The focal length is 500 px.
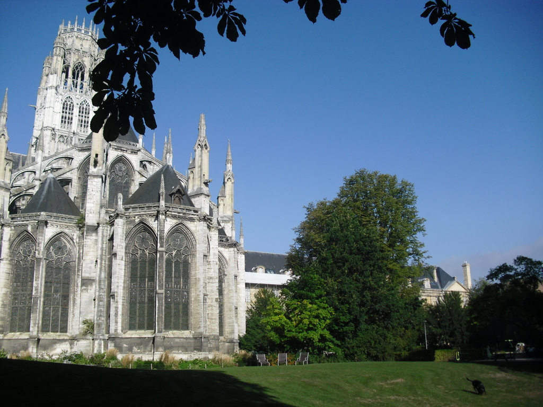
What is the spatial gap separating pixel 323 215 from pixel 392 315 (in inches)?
407

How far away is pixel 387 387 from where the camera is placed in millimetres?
20656

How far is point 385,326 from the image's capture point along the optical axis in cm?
3198

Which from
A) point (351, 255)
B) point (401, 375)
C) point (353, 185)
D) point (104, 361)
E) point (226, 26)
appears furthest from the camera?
point (353, 185)

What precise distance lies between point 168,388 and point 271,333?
17.8 m

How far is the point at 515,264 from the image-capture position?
28578 mm

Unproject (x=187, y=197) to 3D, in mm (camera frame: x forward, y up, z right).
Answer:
(34406, 419, -5739)

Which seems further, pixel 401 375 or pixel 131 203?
pixel 131 203

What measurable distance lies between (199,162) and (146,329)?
12.4 metres

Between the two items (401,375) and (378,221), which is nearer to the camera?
(401,375)

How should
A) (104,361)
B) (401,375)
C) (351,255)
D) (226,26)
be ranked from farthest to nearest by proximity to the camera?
(351,255) > (104,361) > (401,375) > (226,26)

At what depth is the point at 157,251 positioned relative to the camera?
30609 millimetres

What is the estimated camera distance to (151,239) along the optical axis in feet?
104

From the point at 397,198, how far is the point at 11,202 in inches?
1158

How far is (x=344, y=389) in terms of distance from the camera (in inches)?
765

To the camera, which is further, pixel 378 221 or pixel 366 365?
pixel 378 221

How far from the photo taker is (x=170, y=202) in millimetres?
33125

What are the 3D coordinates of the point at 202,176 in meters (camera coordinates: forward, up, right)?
(35.53, 1.94, -4.87)

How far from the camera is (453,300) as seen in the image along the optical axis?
1654 inches

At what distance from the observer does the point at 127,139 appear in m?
40.0

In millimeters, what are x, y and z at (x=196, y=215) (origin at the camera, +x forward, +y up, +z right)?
(32594, -777, -4850)

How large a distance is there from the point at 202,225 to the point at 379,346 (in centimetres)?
1340

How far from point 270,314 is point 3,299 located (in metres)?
18.0
